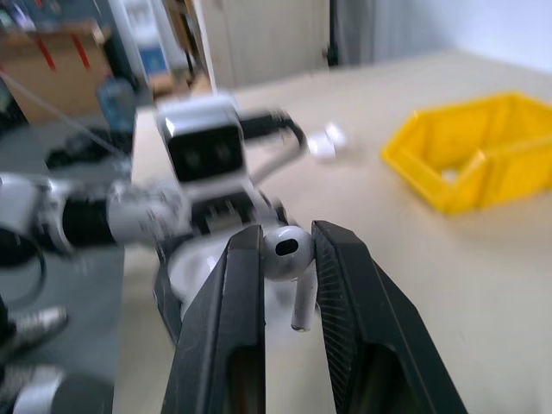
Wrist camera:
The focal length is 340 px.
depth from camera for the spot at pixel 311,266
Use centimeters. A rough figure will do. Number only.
10
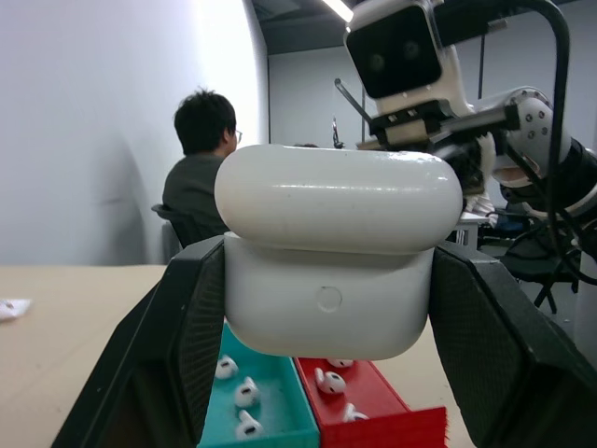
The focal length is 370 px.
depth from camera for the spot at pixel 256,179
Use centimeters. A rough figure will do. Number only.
8
